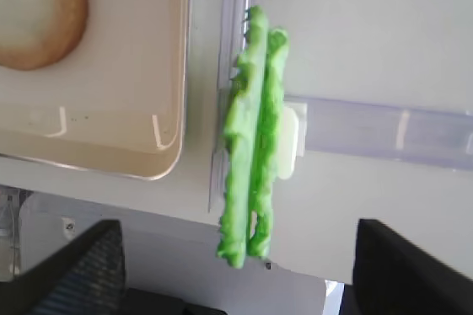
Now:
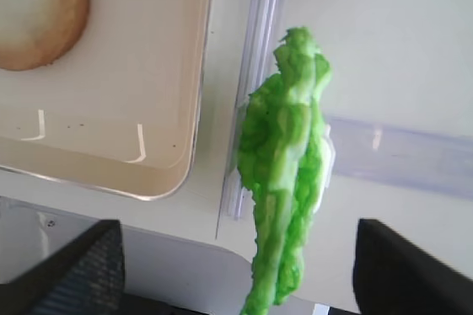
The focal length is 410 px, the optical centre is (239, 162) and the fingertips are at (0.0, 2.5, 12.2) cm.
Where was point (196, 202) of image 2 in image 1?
[190, 182]
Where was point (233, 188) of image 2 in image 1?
[220, 166]
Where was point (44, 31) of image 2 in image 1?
[49, 33]
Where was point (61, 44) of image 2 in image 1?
[65, 43]
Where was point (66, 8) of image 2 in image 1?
[67, 12]
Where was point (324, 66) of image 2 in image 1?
[281, 41]
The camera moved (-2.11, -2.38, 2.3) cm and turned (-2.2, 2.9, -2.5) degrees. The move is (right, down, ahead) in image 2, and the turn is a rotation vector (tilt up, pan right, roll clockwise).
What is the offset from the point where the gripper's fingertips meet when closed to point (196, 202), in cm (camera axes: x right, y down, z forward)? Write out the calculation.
Same point in image 1: (190, 182)
Lens distortion: small
Corrected for the turn = (190, 182) rotated by (2.2, -2.9, 2.5) degrees = (168, 164)
Disparity in y = 164 - 202 = -38 px
Pixels from centre = 164 - 162 = 2 px
Depth = (focal length * move down - pixels from centre * move ahead) / disparity = (410 * (-2.38) - 2 * 2.3) / (-38) = (-975.8 - 4.6) / (-38) = -980.4 / (-38) = 25.8 cm
Right of the camera = (x - centre x) * depth / focal length = (196 - 239) * 25.8 / 410 = -2.7 cm
Down from the camera = (y - centre y) * depth / focal length = (202 - 162) * 25.8 / 410 = 2.5 cm
From the fingertips = (right, down, depth) - fingertips = (-2.7, 2.5, 25.8) - (0.0, 2.5, 12.2) = (-2.7, 0.0, 13.6) cm
Between the fingers? no
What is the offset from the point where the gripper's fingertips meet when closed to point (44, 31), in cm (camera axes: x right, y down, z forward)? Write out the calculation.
Same point in image 1: (49, 33)
Lens distortion: small
Corrected for the turn = (49, 33) rotated by (2.2, -2.9, 2.5) degrees = (27, 3)
Disparity in y = 3 - 31 = -28 px
Pixels from centre = 3 - 162 = -159 px
Depth = (focal length * move down - pixels from centre * move ahead) / disparity = (410 * (-2.38) - (-159) * 2.3) / (-28) = (-975.8 - (-365.7)) / (-28) = -610.1 / (-28) = 21.8 cm
Right of the camera ≈ -10.2 cm
Down from the camera ≈ -6.9 cm
From the fingertips = (right, down, depth) - fingertips = (-10.2, -6.9, 21.8) - (0.0, 2.5, 12.2) = (-10.2, -9.4, 9.6) cm
Between the fingers? no
